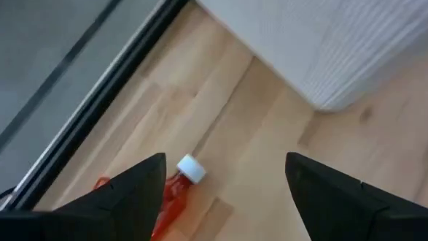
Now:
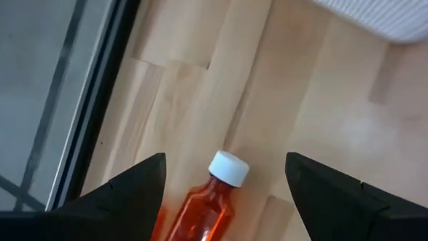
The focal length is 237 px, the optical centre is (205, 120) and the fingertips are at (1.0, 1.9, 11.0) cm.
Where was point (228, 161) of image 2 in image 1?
[193, 162]
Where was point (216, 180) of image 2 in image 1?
[181, 174]
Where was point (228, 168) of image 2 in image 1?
[192, 167]
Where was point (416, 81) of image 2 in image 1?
[327, 138]
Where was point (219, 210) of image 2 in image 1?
[177, 199]
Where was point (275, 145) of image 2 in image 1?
[228, 161]
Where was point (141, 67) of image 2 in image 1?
[145, 84]
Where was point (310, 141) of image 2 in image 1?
[254, 164]
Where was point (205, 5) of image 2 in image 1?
[204, 54]
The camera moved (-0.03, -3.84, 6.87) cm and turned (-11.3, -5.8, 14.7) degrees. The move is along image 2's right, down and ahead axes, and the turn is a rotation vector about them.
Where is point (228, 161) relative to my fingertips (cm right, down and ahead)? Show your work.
Match in image 1: (193, 162)
Lens distortion: small
With the camera's turn undone = (193, 162) rotated by (11.3, 5.8, -14.7) degrees = (222, 114)
Parallax in y = 114 − 161 = -47 px
Pixels from centre = 114 − 120 = -6 px
Depth = (focal length × move down − pixels from centre × move ahead) ÷ parallax = (237 × (-3.84) − (-6) × 6.87) ÷ (-47) = (-910.08 − (-41.22)) ÷ (-47) = -868.86 ÷ (-47) = 18.5 cm
Right of the camera = (x − centre x) × depth ÷ focal length = (228 − 205) × 18.5 ÷ 237 = 1.8 cm
Down from the camera = (y − centre y) × depth ÷ focal length = (161 − 120) × 18.5 ÷ 237 = 3.2 cm
Offset = (right, down, depth) − fingertips = (1.8, 3.2, 18.5) − (1.0, 1.9, 11.0) = (0.8, 1.3, 7.5) cm
Between the fingers? no
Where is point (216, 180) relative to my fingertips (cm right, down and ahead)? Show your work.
Match in image 1: (181, 174)
Lens distortion: small
With the camera's turn undone = (181, 174) rotated by (11.3, 5.8, -14.7) degrees = (213, 128)
Parallax in y = 128 − 180 = -52 px
Pixels from centre = 128 − 120 = 8 px
Depth = (focal length × move down − pixels from centre × move ahead) ÷ parallax = (237 × (-3.84) − 8 × 6.87) ÷ (-52) = (-910.08 − 54.96) ÷ (-52) = -965.04 ÷ (-52) = 18.6 cm
Right of the camera = (x − centre x) × depth ÷ focal length = (216 − 205) × 18.6 ÷ 237 = 0.9 cm
Down from the camera = (y − centre y) × depth ÷ focal length = (180 − 120) × 18.6 ÷ 237 = 4.7 cm
Offset = (right, down, depth) − fingertips = (0.9, 4.7, 18.6) − (1.0, 1.9, 11.0) = (-0.1, 2.8, 7.6) cm
Between the fingers? no
